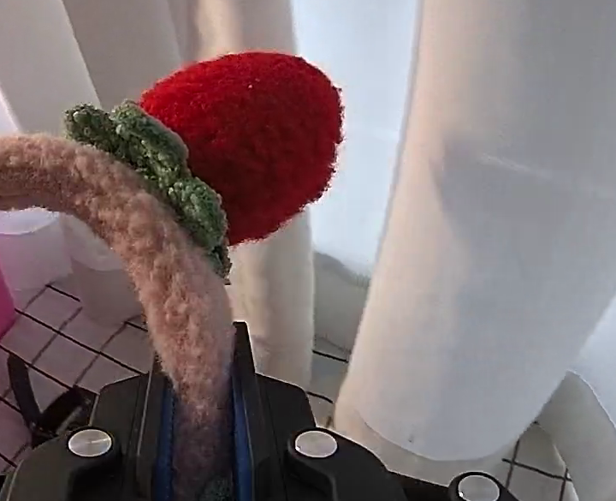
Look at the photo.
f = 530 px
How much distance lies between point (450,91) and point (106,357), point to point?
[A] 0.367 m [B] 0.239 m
[A] 0.367 m
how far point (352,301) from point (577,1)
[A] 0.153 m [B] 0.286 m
[B] 0.286 m
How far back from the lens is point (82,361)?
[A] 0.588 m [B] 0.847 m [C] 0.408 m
[C] 0.408 m
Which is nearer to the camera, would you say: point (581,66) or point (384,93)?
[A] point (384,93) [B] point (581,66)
[B] point (581,66)
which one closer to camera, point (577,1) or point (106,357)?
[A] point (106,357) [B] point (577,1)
[B] point (577,1)
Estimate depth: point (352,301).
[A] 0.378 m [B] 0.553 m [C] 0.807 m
[A] 0.378 m
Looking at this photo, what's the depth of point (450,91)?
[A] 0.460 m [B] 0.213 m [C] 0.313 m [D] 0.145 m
[D] 0.145 m
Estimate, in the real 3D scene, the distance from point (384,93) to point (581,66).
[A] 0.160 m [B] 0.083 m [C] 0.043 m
[A] 0.160 m
